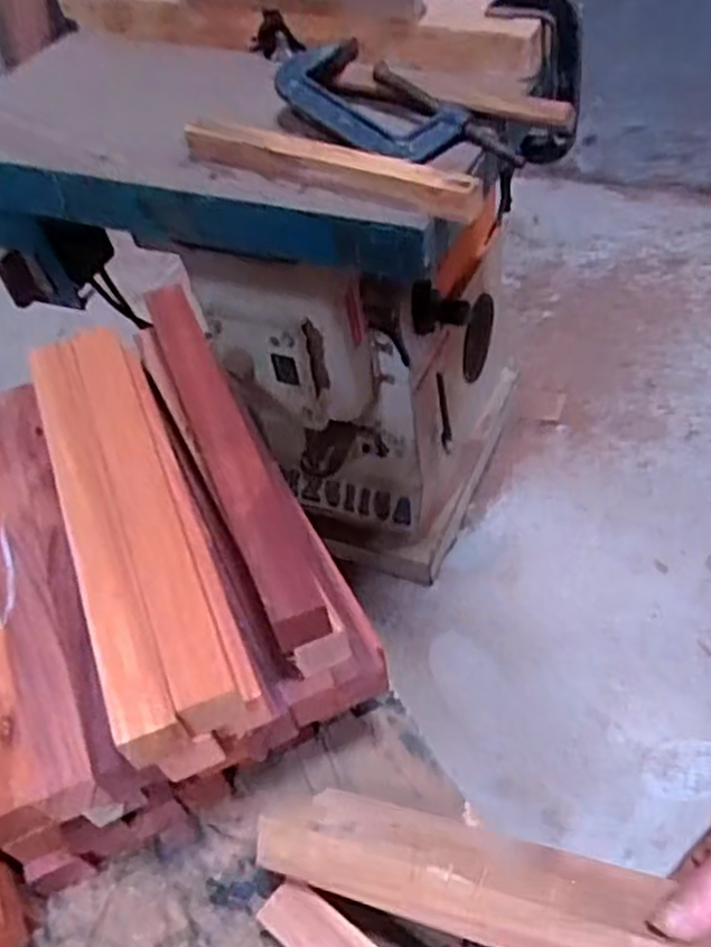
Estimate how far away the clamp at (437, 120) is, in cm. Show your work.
Edge pixels: (325, 46), (517, 167)
True span ≈ 23.5 cm
Span in the image = √((517 - 325)² + (167 - 46)²) = 227 px
Focal length ≈ 810 px
Depth = focal length × true span / span in the image = 810 × 23.5 / 227 = 83.9 cm
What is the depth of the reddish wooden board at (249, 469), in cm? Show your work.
Edge pixels: (159, 288), (317, 641)
True span ≈ 24.6 cm
Span in the image = √((317 - 159)² + (641 - 288)²) = 387 px
Depth = focal length × true span / span in the image = 810 × 24.6 / 387 = 51.5 cm
